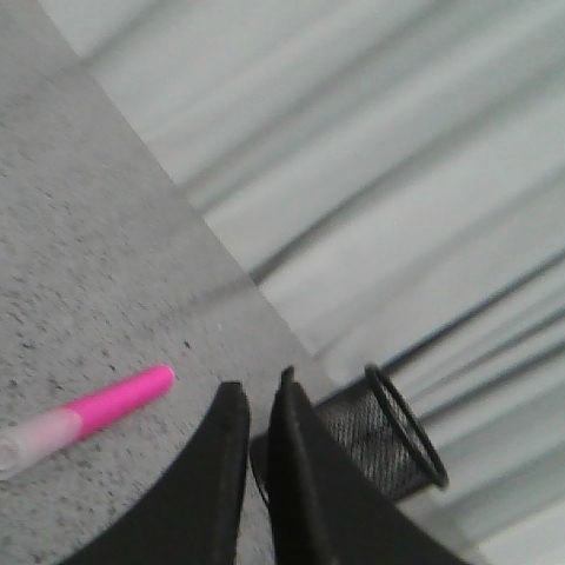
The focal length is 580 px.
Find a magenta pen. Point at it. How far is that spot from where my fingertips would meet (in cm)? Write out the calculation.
Where the fingertips would meet: at (261, 424), depth ~ 11.6 cm
Magenta pen: at (15, 447), depth ~ 21.3 cm
Ahead = object depth - fingertip depth = 21.3 - 11.6 = 9.7 cm
Right of the fingertips ~ -8.9 cm
Down from the fingertips ~ 3.6 cm
Total distance = sqrt(ahead**2 + right**2 + down**2) = sqrt(9.7**2 + (-8.9)**2 + 3.6**2) = 13.6 cm
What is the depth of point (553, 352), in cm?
78.2
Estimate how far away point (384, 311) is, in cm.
74.1
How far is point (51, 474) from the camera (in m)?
0.223
